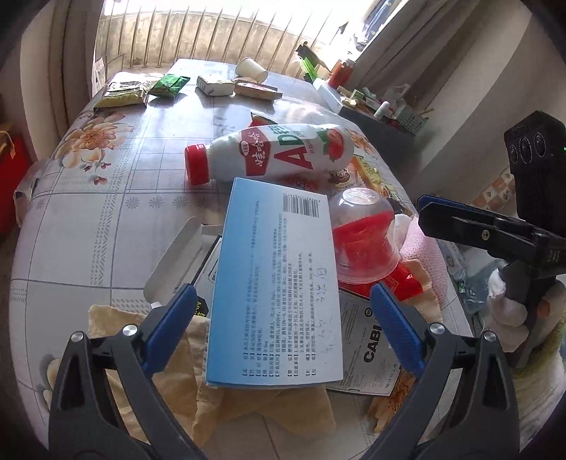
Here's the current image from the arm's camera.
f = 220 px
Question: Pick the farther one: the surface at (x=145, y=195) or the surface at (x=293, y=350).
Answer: the surface at (x=145, y=195)

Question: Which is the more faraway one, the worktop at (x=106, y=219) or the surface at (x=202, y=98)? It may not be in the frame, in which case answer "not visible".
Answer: the surface at (x=202, y=98)

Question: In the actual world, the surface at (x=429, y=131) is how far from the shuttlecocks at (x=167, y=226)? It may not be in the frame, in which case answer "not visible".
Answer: not visible

